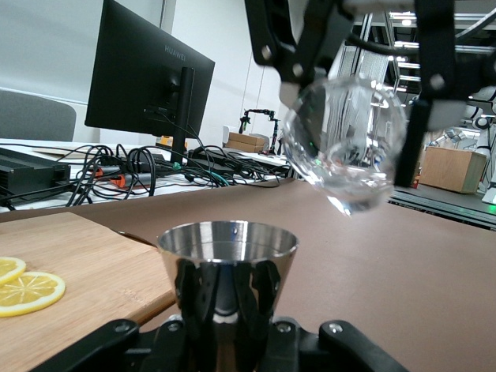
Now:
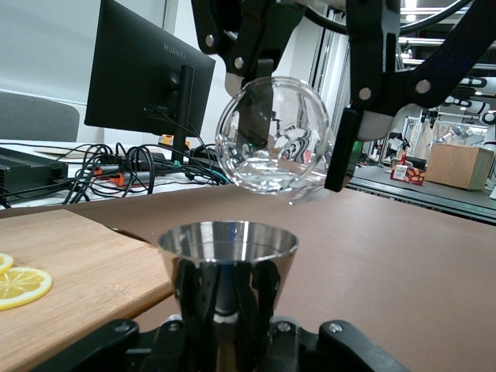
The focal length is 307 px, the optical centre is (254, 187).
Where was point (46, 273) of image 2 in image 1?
[59, 278]
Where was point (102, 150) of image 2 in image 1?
[102, 151]
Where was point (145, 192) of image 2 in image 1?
[147, 194]
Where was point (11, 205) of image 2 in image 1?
[15, 207]
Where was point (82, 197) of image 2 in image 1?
[85, 199]
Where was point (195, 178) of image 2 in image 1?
[194, 179]
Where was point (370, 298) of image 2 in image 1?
[372, 302]
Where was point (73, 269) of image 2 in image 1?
[84, 274]
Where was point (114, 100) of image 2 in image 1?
[114, 101]
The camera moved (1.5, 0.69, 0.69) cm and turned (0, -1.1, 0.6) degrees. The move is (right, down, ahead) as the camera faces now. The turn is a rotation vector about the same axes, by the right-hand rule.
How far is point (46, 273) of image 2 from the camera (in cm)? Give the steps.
In image 1: (59, 278)
Lens distortion: small
Corrected for the turn = (59, 278) rotated by (0, 1.1, -0.6) degrees = (68, 279)
Disparity in x = 68 - 46 = 22 px
Pixels from centre = 68 - 254 = -186 px
Depth = (focal length × move right - pixels from centre × move ahead) / disparity = (307 × 1.5 - (-186) × 0.69) / 22 = (460.5 - (-128.34)) / 22 = 588.84 / 22 = 26.8 cm
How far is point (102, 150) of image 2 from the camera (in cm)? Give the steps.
In image 1: (102, 151)
Lens distortion: small
Corrected for the turn = (102, 151) rotated by (0, 1.1, -0.6) degrees = (109, 153)
Disparity in x = 109 - 102 = 7 px, too small to triangulate
Depth ≈ 77.5 cm
